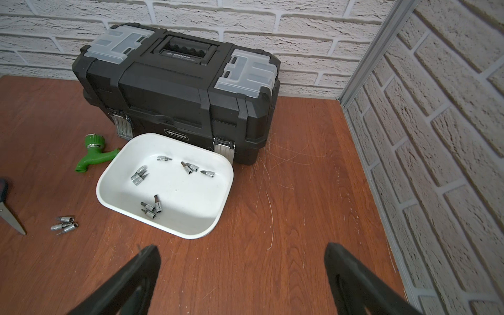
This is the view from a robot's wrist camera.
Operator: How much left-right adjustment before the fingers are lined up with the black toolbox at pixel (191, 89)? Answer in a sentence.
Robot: The arm's lateral step to align the jaws with the black toolbox is 9.5 centimeters to the left.
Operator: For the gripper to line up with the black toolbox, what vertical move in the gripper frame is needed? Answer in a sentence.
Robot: Measured in the wrist cam image, the black toolbox's vertical distance from the end effector's aim line is 4.5 centimeters up.
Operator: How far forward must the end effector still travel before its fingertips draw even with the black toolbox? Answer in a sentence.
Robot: The fingertips would draw even with the black toolbox after a forward move of 26.7 centimeters.
